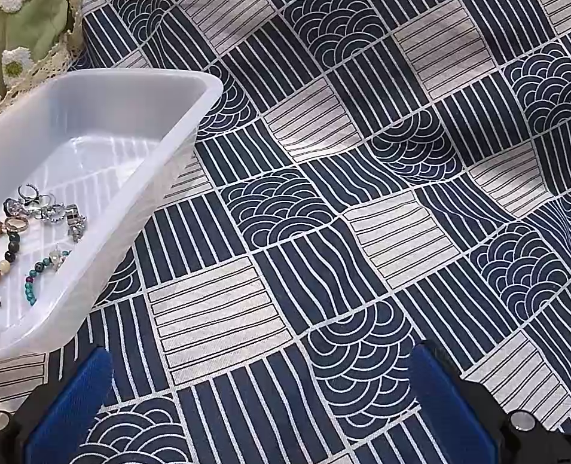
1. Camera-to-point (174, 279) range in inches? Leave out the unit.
9.3
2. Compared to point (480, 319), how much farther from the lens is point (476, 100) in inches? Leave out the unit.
2.4
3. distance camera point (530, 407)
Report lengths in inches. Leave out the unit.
7.0
